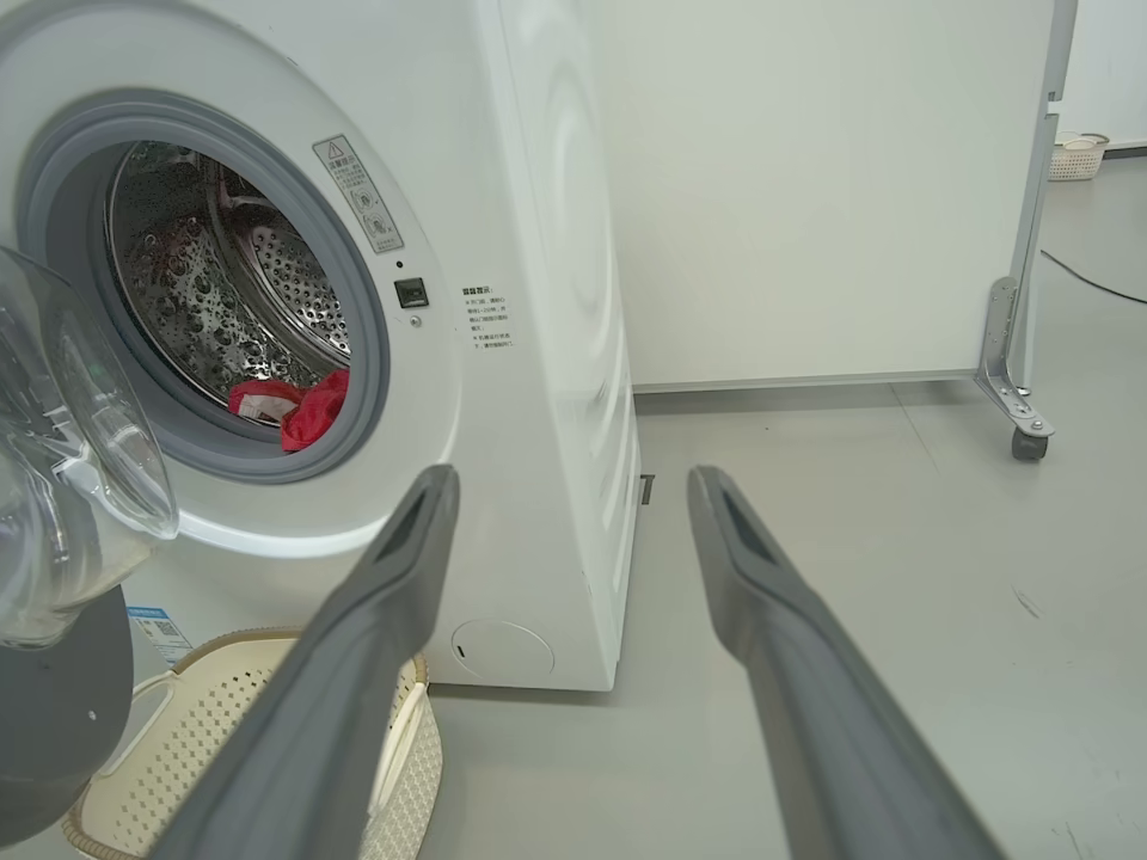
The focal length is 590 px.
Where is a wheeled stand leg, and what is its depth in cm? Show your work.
Location: (993, 378)
Edge pixels: (990, 305), (1027, 460)
Span in the image = sqrt((1027 - 990)**2 + (460 - 305)**2) = 159 px
Actual span ~ 25.1 cm
Depth = focal length * actual span / span in the image = 590 * 25.1 / 159 = 93.1 cm
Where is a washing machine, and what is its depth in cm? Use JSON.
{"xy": [296, 180], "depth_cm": 40.0}
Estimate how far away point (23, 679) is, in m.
0.30
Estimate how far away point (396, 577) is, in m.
0.09
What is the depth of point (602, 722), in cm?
63.5
